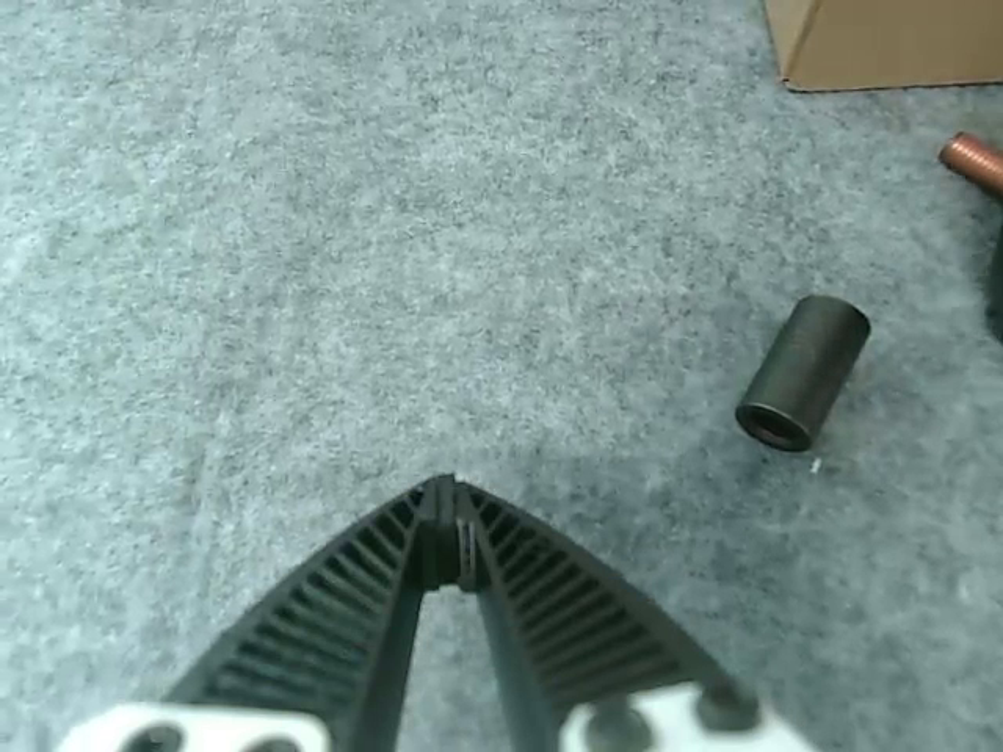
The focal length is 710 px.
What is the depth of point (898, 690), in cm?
14.7
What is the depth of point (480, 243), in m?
0.194
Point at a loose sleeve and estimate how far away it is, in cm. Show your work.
Pixel: (804, 373)
Edge pixels: (765, 444), (840, 299)
Size in the image = sqrt((840 - 765)**2 + (444 - 299)**2) = 163 px
True size ~ 3.7 cm
Depth = focal length * true size / size in the image = 710 * 3.7 / 163 = 16.1 cm
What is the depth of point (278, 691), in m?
0.078
